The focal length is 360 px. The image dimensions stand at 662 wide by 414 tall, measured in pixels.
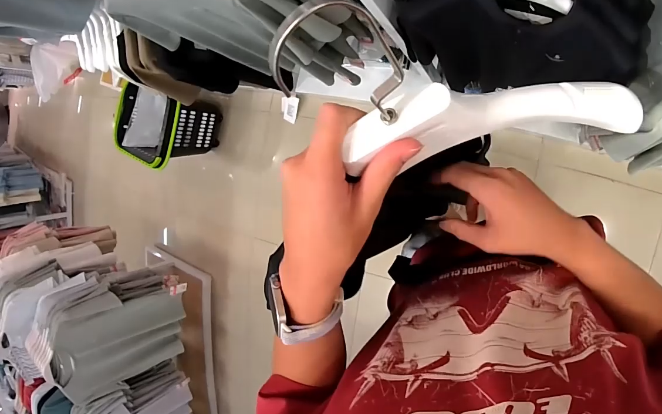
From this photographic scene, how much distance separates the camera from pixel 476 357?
0.24 metres

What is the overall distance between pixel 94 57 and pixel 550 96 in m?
1.48

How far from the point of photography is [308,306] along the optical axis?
26.7cm

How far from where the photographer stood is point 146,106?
1710 mm

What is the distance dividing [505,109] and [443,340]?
192mm

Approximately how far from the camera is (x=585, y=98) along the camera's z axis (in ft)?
0.75

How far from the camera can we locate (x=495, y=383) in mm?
209

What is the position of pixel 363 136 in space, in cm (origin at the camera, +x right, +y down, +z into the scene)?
(1.9, -4.2, 21.3)

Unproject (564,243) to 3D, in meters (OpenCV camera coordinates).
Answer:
(0.206, 0.034, 0.271)

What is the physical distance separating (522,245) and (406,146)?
0.17 metres

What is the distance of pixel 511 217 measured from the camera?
11.48 inches

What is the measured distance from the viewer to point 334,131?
0.20m

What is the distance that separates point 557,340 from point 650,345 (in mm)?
119

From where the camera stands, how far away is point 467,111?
0.22m

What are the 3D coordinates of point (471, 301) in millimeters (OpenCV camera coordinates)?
(125, 88, 301)

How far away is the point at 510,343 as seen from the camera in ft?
0.78
